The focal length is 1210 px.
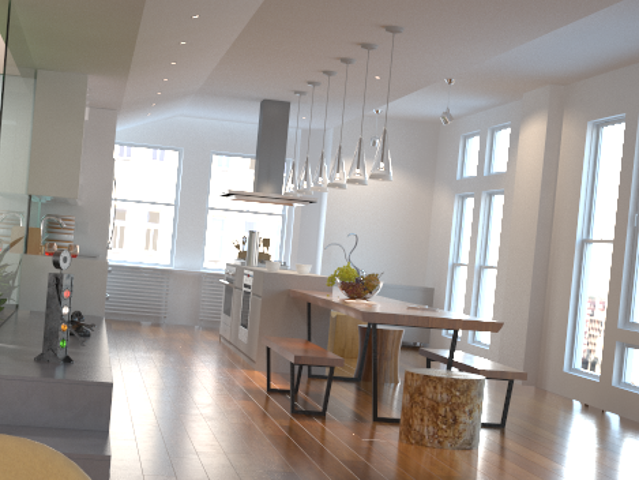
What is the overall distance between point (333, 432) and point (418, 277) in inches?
313

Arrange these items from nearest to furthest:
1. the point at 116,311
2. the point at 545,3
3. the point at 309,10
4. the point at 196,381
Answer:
the point at 545,3
the point at 309,10
the point at 196,381
the point at 116,311

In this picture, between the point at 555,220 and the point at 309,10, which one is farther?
the point at 555,220

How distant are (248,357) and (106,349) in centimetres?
385

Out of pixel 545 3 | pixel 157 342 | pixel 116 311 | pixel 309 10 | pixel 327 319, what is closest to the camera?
pixel 545 3

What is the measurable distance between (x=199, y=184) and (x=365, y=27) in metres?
7.05

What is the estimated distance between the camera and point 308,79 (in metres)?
10.7

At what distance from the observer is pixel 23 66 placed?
26.4ft

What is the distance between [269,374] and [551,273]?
3.33m

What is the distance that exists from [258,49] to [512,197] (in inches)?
148

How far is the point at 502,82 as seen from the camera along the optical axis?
11.1 m

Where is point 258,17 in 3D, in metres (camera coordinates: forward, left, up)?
(7.97, 0.40, 1.45)

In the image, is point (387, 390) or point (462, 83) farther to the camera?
point (462, 83)

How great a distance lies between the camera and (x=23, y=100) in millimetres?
8309

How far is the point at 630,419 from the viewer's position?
355 inches

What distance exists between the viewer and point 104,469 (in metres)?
4.74

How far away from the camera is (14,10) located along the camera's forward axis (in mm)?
6877

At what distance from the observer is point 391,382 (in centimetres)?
1002

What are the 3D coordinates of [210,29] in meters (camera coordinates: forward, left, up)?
(8.06, 0.72, 1.39)

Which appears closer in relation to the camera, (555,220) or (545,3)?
(545,3)

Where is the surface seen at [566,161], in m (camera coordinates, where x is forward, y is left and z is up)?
(10.74, -2.16, 0.68)

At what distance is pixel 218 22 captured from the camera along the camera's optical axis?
7.85 metres

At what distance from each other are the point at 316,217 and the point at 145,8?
333 inches
